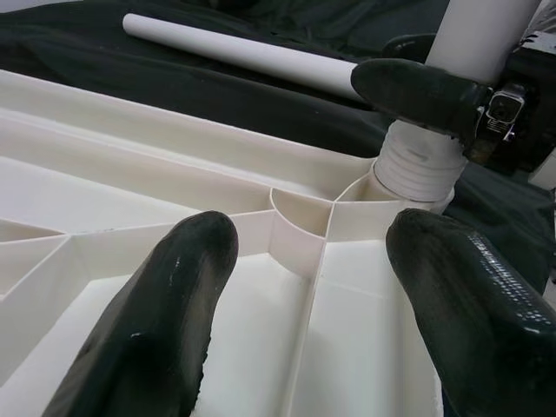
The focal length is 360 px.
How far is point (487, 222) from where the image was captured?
24.5 centimetres

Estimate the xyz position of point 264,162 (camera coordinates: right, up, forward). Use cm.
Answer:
(-1.2, 3.0, 23.2)

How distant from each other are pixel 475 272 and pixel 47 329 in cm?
14.9

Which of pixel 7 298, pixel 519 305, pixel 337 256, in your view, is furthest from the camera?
pixel 337 256

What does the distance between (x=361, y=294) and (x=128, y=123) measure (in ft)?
0.610

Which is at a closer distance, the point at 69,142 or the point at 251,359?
the point at 251,359

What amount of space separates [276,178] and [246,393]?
0.139m

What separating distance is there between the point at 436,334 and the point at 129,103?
229 mm

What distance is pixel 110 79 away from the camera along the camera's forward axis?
1.007 ft

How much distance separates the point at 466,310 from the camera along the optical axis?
0.064 meters

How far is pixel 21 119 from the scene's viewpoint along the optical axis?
236mm

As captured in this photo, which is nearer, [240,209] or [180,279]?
[180,279]

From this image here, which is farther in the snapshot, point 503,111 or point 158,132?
point 158,132

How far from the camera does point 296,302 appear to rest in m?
0.162

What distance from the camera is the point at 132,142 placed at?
24.1 centimetres

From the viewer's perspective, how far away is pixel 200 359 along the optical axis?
7.1cm

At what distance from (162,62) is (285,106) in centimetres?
14.3

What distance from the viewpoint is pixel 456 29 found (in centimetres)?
14.9

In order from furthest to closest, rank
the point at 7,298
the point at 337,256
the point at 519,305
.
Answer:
the point at 337,256 > the point at 7,298 > the point at 519,305

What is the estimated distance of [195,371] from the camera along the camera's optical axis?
6.7 centimetres

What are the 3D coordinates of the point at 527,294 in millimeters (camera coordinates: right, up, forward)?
(42, -15, 60)

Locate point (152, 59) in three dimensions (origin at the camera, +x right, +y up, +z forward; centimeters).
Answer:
(-13.6, 15.5, 36.5)

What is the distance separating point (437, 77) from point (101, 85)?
270 millimetres
